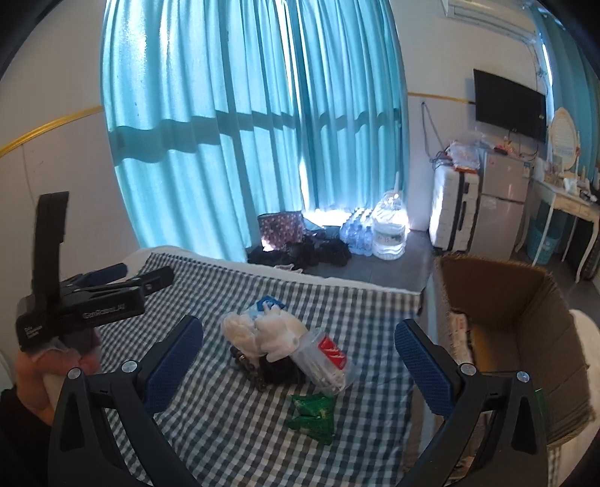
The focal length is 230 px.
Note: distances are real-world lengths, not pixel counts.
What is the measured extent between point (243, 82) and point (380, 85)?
3.434 ft

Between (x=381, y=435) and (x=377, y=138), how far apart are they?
1.909 metres

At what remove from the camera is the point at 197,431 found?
237 mm

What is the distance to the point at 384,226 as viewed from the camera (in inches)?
55.10

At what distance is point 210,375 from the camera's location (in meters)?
0.323

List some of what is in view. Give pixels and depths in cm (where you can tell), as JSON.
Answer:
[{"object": "checked cloth", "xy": [233, 423], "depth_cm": 25.4}, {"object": "cardboard box", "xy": [525, 337]}, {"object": "green packet", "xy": [313, 418], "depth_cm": 24.1}]

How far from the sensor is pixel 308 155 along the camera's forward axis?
1.923 m

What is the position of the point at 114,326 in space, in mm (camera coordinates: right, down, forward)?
(-462, 185, 417)

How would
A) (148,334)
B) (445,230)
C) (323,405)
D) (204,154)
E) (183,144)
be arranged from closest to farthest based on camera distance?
1. (323,405)
2. (148,334)
3. (183,144)
4. (204,154)
5. (445,230)

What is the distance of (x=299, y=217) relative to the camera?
181.3 cm

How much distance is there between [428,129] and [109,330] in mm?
2064

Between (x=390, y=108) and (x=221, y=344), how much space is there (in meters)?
1.885

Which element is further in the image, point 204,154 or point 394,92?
point 394,92

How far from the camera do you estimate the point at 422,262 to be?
1.437 metres

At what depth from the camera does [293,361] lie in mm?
300

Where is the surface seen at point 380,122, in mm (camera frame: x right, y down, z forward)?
(649, -1035, 1572)

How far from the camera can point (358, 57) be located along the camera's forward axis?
4.337 ft

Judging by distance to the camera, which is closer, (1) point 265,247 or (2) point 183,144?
(2) point 183,144
